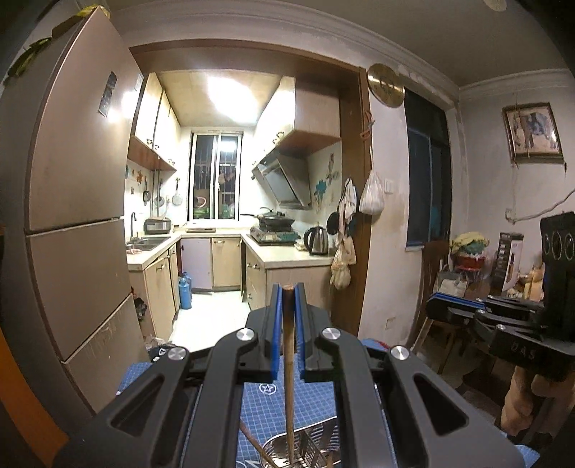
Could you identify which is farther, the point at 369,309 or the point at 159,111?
the point at 159,111

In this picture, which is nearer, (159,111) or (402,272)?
(402,272)

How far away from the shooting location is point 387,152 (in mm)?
1259

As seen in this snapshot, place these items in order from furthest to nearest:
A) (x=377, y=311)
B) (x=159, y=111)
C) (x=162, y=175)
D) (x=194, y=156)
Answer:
1. (x=194, y=156)
2. (x=162, y=175)
3. (x=159, y=111)
4. (x=377, y=311)

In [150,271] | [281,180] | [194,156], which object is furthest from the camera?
[194,156]

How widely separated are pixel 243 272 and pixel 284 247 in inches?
39.63

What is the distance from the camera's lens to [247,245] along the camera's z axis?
2153mm

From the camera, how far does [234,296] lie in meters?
2.707

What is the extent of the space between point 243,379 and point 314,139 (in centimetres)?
170.8

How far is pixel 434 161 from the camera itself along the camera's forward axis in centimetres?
157.2

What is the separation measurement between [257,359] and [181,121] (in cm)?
326.6

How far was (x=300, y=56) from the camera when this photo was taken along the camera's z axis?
1000 millimetres

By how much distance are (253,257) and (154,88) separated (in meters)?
1.782

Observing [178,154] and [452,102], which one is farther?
[178,154]

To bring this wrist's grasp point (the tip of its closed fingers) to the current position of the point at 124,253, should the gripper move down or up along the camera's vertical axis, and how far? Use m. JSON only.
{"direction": "down", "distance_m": 0.035}

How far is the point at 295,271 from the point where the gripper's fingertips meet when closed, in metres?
1.354

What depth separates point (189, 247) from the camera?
2.576 m

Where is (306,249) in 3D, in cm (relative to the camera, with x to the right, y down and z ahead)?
(14.0, 8.9, 177.1)

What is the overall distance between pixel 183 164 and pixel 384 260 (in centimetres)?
284.2

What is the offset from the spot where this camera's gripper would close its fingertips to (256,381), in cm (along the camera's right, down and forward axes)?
(-1.1, 1.6, -6.4)

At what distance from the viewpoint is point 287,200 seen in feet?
7.871

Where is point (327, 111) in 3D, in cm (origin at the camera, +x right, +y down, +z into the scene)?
(28.0, -91.6, 139.4)

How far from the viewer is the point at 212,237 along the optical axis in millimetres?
2664

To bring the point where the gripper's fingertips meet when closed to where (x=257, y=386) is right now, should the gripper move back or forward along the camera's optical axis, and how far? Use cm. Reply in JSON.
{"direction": "forward", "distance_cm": 31.5}

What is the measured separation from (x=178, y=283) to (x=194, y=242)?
594 mm

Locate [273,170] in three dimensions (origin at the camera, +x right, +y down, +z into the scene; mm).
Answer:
(-165, -721, 2274)

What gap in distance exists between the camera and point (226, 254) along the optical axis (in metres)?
2.715
